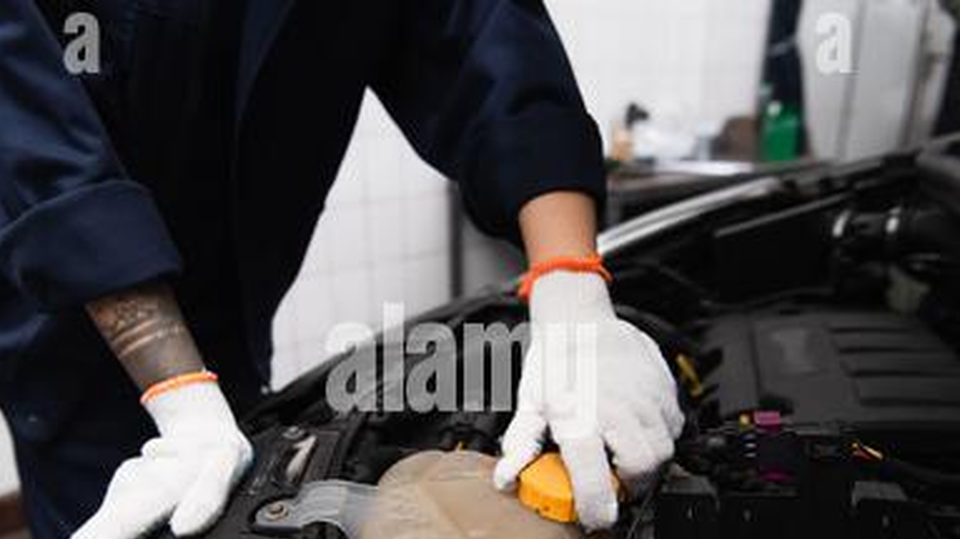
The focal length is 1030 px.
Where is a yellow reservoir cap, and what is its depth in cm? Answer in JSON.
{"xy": [550, 490], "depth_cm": 69.2}
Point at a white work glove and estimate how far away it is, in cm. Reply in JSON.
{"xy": [590, 397], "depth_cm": 76.4}
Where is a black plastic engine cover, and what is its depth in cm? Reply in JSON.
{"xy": [850, 377], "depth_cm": 96.2}
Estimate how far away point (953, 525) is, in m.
0.762
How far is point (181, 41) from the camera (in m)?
0.902
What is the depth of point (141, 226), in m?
0.799
